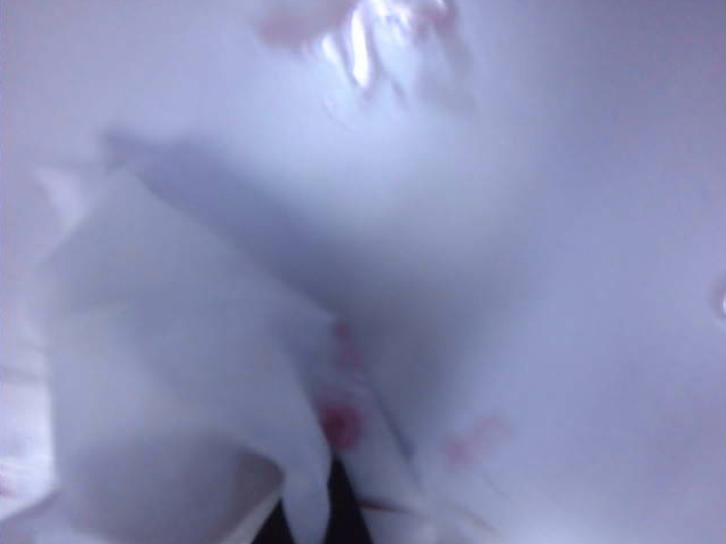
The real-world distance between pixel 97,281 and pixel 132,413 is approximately 2.7 cm.
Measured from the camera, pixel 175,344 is 10.4 cm away.
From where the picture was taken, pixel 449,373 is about 10.1 cm away.
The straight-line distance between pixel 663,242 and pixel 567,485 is 5.0 cm.
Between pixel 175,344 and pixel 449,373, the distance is 5.4 cm.
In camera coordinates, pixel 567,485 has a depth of 10.3 cm.
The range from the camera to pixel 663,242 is 9.4 cm.
